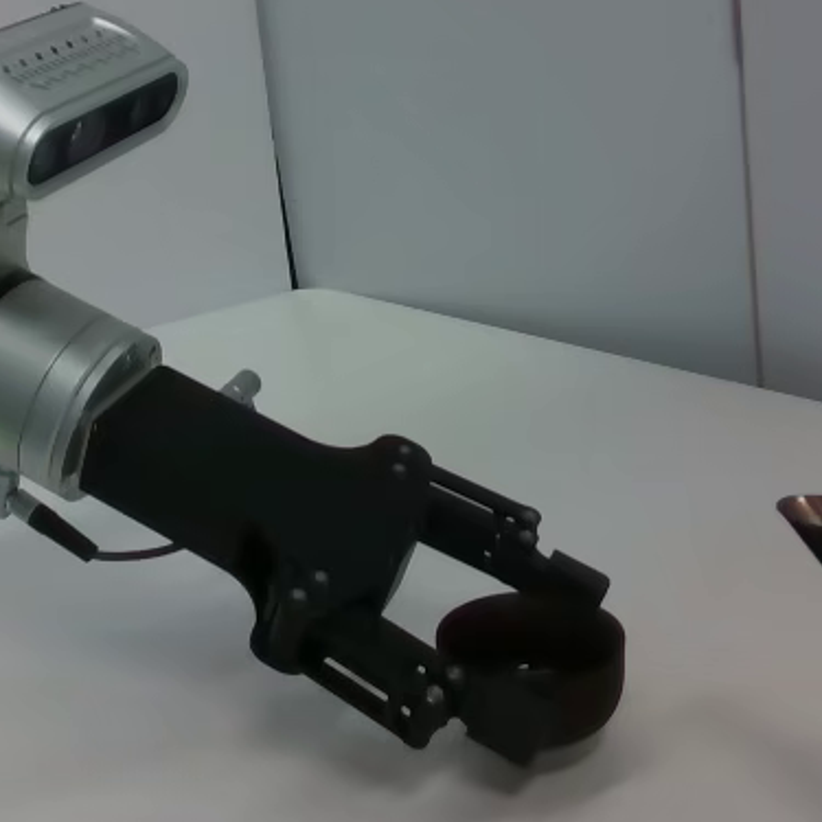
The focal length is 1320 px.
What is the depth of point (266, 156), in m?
0.972
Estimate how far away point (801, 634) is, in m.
0.423
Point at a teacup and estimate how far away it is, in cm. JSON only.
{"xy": [544, 682], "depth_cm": 35.8}
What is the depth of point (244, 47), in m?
0.947
